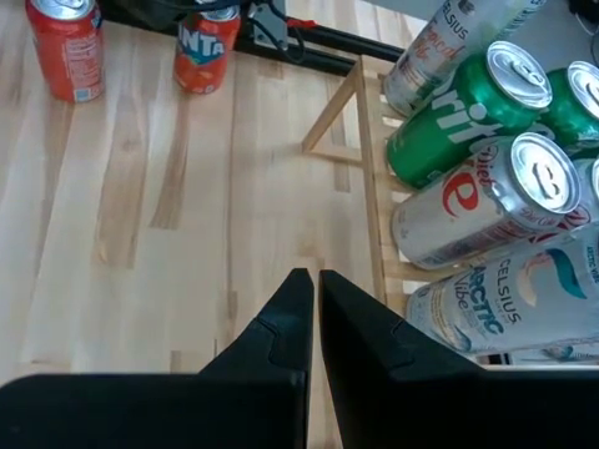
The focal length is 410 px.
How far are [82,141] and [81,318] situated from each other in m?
0.20

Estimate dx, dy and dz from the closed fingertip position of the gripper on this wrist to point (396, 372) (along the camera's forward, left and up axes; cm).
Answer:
(-5.1, -0.7, -0.4)

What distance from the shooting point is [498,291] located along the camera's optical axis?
232mm

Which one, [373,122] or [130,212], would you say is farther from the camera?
[130,212]

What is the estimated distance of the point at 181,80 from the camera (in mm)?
483

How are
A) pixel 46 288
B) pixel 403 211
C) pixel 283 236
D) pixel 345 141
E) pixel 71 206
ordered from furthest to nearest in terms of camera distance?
pixel 345 141, pixel 283 236, pixel 71 206, pixel 46 288, pixel 403 211

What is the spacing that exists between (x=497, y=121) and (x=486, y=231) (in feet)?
0.24

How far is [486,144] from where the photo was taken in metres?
0.29

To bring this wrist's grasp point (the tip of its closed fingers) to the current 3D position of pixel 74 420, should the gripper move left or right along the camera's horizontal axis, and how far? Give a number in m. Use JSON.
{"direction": "left", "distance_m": 0.026}

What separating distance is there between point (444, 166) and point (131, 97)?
0.37 metres

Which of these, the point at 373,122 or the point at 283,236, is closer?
the point at 373,122

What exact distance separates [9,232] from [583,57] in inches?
125.69

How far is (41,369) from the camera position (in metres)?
0.35

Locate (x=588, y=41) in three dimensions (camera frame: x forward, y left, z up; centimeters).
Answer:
(267.4, -188.3, 119.2)

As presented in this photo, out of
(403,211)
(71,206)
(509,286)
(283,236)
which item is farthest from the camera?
(283,236)

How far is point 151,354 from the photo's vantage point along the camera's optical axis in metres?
0.39

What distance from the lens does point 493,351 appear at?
258 mm

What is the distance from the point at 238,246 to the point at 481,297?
0.28 m

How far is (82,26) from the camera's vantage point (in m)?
0.36

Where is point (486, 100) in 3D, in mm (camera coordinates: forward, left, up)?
(269, -123, 82)

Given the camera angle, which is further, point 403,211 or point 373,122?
point 373,122

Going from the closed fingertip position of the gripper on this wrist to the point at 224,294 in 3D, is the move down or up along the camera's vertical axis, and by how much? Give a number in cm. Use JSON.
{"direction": "down", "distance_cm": 5.9}

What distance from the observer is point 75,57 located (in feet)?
1.28

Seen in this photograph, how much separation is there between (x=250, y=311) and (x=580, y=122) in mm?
339

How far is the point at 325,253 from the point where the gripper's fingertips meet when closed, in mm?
393

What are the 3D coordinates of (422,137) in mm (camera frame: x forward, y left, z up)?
(318, -95, 68)

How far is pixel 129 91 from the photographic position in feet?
1.59
